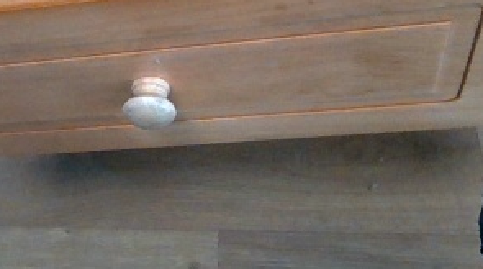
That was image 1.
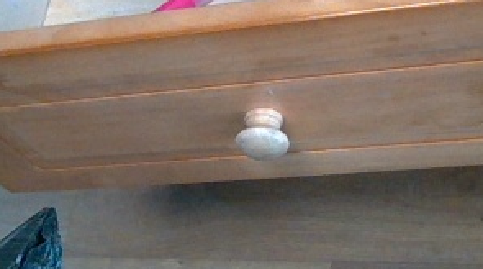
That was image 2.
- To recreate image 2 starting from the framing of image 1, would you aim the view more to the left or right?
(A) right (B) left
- (B) left
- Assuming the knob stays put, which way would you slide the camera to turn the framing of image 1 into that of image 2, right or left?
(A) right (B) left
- (B) left
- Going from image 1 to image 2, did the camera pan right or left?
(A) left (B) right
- (A) left
